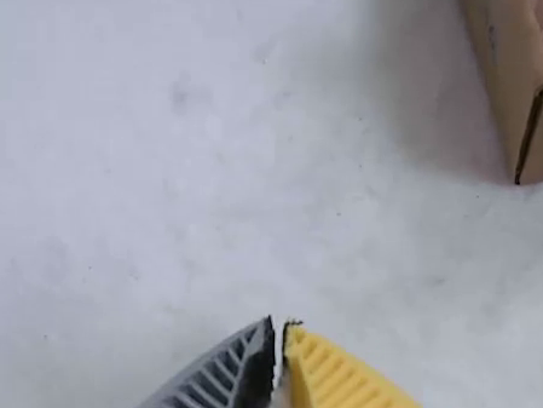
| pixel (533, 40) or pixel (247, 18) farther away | Pixel (247, 18) |
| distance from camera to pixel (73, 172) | 222 millimetres |
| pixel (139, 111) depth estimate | 226 millimetres |
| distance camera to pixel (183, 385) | 108 millimetres |
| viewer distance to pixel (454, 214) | 170 millimetres |
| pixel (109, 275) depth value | 197 millimetres |
